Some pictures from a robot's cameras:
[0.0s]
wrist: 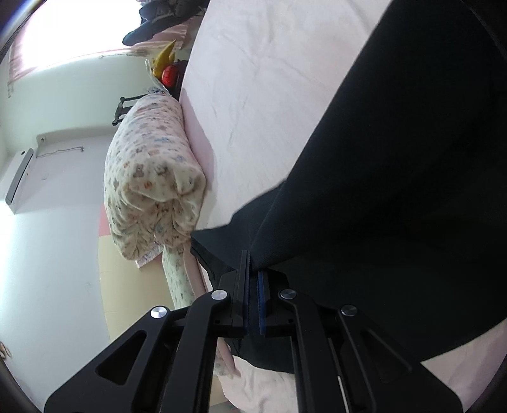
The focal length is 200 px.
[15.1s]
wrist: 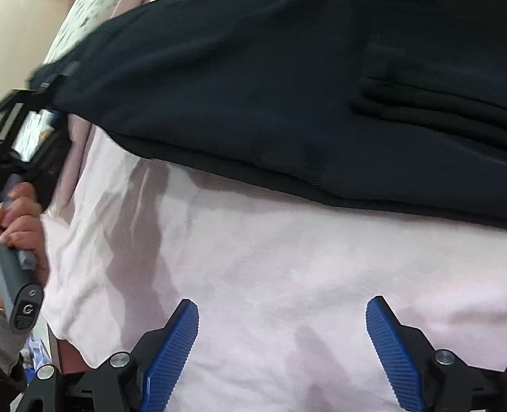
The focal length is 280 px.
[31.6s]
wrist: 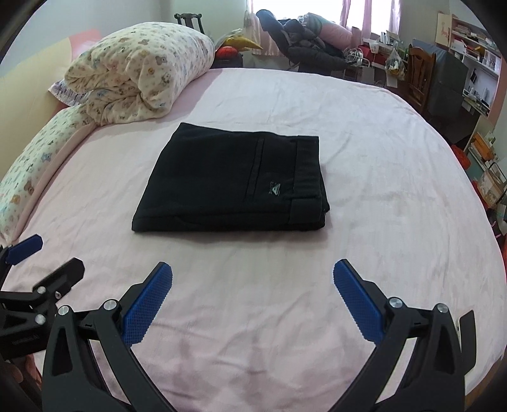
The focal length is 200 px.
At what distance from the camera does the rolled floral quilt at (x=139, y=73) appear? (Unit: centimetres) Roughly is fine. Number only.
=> 40
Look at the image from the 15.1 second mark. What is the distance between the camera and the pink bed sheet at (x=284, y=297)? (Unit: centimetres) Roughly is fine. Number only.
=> 20
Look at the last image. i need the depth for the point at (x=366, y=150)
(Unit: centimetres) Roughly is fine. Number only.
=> 42
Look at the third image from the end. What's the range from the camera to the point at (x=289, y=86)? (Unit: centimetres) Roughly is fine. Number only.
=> 23
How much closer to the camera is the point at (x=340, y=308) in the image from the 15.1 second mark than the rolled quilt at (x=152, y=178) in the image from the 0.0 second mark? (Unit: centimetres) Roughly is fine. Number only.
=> 28
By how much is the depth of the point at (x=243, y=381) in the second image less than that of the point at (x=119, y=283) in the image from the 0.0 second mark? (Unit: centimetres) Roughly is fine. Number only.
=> 70
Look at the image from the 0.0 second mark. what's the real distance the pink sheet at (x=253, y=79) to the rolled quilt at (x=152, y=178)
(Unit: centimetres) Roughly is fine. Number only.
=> 34
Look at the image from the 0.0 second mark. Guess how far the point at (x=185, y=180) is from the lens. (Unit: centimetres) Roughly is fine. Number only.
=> 48
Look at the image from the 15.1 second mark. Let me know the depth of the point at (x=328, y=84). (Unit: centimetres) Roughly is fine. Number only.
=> 19
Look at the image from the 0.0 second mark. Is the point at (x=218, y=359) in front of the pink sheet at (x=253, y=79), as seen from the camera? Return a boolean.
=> false
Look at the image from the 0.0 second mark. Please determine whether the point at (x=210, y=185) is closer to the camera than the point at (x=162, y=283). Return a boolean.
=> true
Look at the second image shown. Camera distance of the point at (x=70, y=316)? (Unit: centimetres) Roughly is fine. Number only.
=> 35
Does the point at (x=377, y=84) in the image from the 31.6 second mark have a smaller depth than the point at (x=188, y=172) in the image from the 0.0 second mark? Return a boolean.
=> false
